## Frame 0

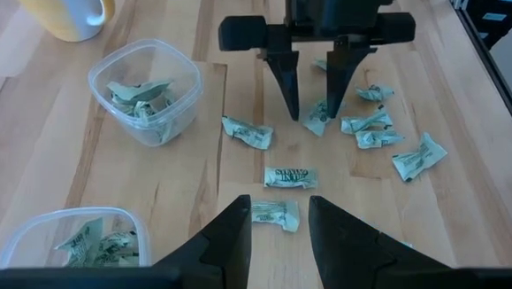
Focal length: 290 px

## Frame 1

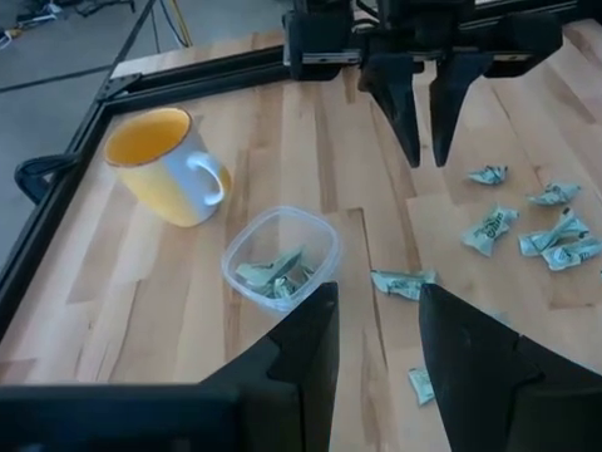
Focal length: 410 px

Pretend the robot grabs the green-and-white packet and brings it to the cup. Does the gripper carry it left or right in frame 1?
left
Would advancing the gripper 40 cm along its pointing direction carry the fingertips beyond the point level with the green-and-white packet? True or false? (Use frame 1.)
true
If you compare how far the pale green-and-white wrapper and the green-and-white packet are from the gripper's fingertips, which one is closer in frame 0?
pale green-and-white wrapper
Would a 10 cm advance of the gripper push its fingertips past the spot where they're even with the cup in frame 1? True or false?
false
